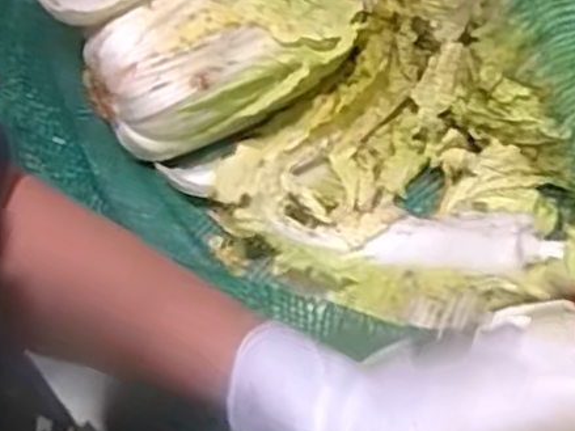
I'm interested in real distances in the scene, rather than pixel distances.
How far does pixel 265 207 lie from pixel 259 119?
0.12 m

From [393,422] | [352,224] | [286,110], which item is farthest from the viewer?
[286,110]

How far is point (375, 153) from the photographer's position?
2.240ft

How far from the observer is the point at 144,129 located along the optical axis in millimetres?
636

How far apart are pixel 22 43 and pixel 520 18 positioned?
0.37 meters

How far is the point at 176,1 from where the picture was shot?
62.5 centimetres

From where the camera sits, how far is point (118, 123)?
0.64 meters

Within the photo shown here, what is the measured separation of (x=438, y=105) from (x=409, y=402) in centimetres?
36.2

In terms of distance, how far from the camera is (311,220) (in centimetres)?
61.9

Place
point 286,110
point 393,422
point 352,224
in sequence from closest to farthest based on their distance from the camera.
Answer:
1. point 393,422
2. point 352,224
3. point 286,110

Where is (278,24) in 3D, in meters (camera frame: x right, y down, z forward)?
(-0.007, -0.142, 0.639)

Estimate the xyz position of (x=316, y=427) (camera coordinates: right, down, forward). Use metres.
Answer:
(0.013, 0.092, 0.381)

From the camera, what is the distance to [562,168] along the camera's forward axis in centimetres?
64.0

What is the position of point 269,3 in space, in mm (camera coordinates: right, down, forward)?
(-14, -157, 636)

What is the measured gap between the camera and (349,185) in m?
0.67

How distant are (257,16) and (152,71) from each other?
0.289 ft

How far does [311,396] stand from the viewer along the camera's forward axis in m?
0.39

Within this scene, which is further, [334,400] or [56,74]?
[56,74]

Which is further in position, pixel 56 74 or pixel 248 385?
pixel 56 74

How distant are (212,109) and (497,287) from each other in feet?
0.79

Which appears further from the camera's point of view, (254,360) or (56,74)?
(56,74)

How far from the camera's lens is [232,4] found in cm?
63.2

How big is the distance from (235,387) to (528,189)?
342mm
